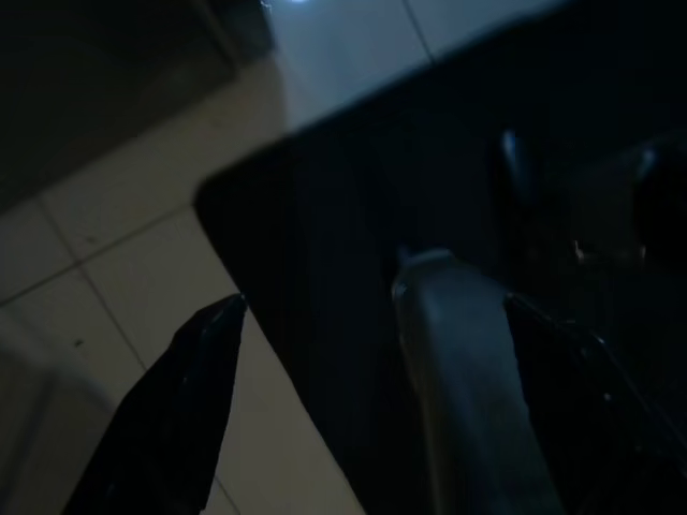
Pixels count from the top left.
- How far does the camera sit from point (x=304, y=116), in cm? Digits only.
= 62.4
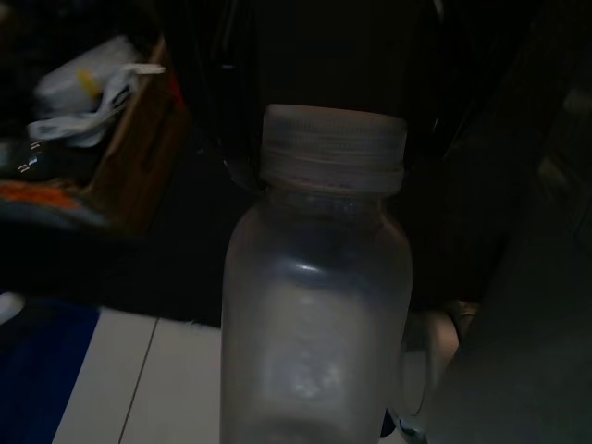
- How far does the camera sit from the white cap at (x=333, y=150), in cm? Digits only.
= 8.2
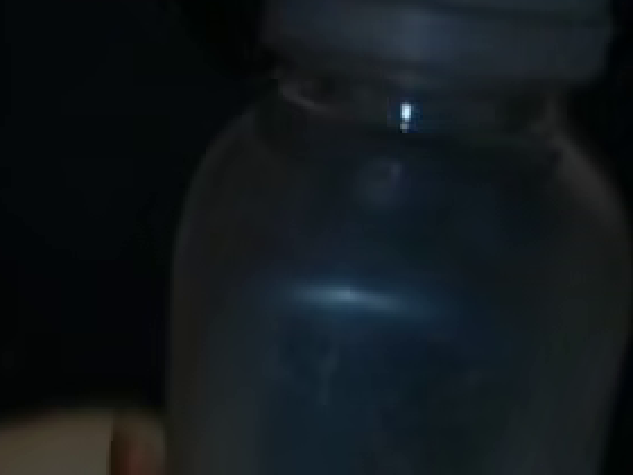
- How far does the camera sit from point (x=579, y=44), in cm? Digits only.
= 7.8
